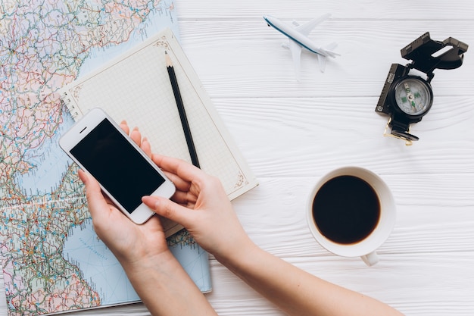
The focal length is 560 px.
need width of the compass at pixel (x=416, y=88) 0.058 metres
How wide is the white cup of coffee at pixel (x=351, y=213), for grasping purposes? 0.097 metres
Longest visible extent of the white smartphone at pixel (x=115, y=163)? 0.129 metres
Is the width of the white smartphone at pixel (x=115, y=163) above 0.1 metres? no
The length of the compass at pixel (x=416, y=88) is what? 0.137 metres
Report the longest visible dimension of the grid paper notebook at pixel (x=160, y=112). 0.222 metres
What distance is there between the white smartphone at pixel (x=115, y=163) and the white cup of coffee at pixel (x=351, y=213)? 0.265 metres
